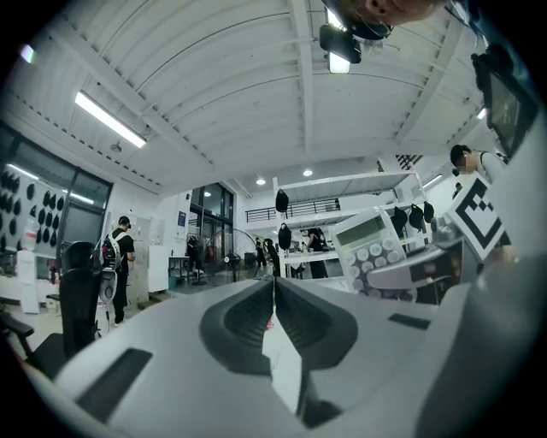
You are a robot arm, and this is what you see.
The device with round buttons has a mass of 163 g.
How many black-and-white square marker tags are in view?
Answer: Just one.
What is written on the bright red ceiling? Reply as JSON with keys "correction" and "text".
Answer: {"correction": "The ceiling is white, not red", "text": null}
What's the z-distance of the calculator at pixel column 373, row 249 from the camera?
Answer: 0.15 metres or so.
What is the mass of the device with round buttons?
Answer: The device with round buttons has a mass of 163 g.
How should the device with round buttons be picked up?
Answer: Grip it gently by its side edges so that none of its buttons get pressed.
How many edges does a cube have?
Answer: A cube has 12 edges.
